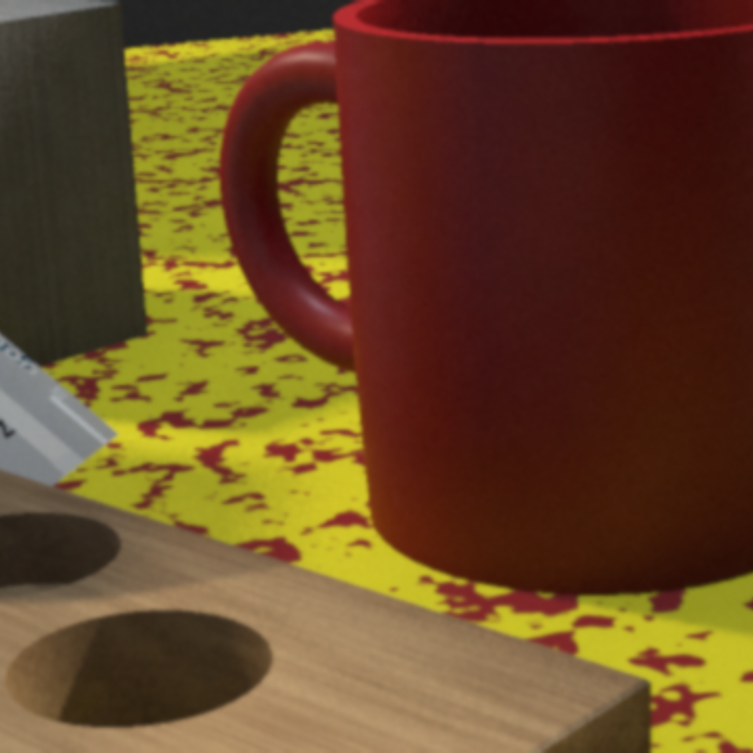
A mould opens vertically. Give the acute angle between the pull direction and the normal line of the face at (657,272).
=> 89 deg.
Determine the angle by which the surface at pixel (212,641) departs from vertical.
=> 0 deg.
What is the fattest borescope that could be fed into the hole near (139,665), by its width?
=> 2.9 centimeters.
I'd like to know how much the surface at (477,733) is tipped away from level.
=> 0 deg.
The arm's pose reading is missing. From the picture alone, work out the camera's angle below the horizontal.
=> 18 deg.
